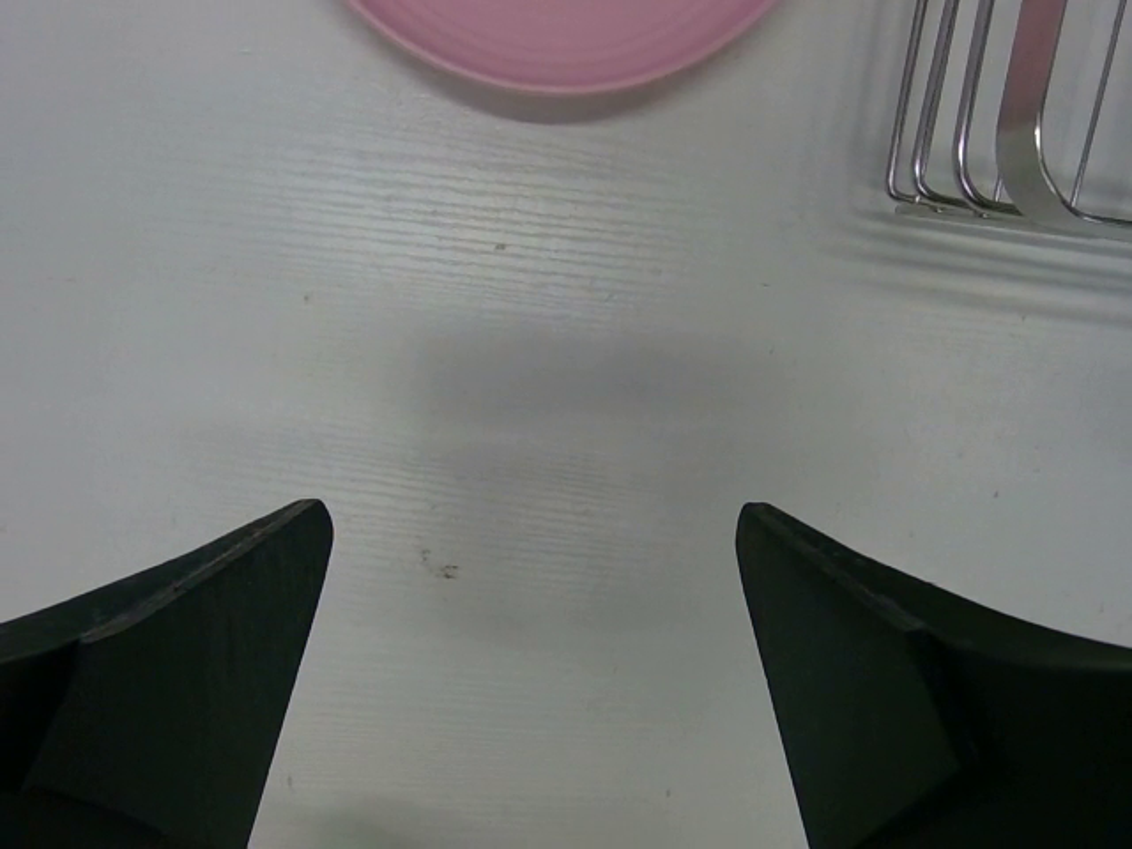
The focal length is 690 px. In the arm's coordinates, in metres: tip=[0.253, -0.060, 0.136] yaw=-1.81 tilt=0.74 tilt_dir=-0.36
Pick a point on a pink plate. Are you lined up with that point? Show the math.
Pink plate: pixel (524, 45)
Where the gripper would land, going straight down: (512, 430)
Gap right in the picture ≈ 0.005 m
Gap up in the picture ≈ 0.140 m
Picture right, in the arm's axes = (cos(yaw), sin(yaw)) = (cos(-1.81), sin(-1.81)) = (-0.237, -0.972)
Picture up, in the arm's axes = (-sin(yaw), cos(yaw)) = (0.972, -0.237)
Move = gap right × picture right + gap up × picture up = 0.005 × (-0.237, -0.972) + 0.140 × (0.972, -0.237) = (0.135, -0.038) m
Goal = tip + move = (0.253, -0.060) + (0.135, -0.038) = (0.388, -0.098) m
Length of the move = √(0.135² + (-0.038)²) = 0.140 m
Lined up (within 0.02 m)? 0.140 ≥ 0.02, so no
